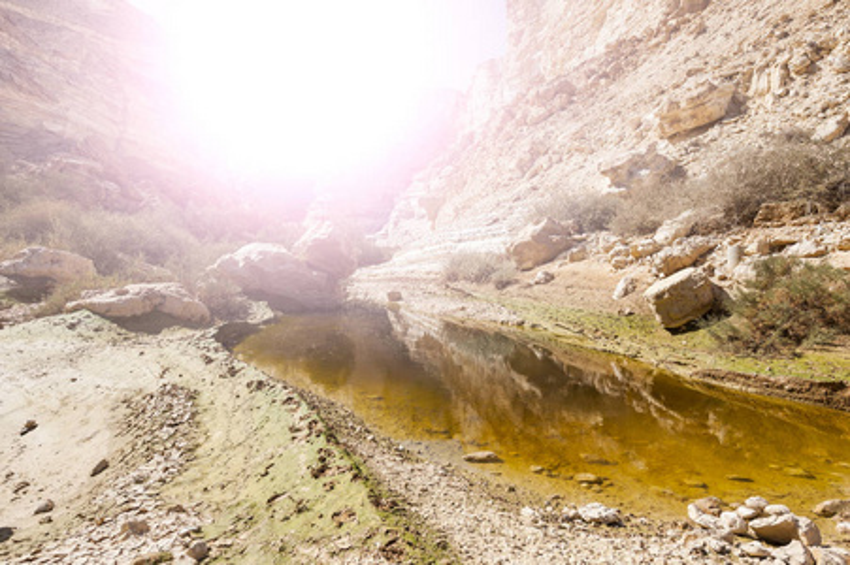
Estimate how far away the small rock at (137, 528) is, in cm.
319.9
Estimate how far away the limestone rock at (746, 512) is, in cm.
324.2
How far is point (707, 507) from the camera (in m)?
3.727
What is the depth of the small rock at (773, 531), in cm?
287.1
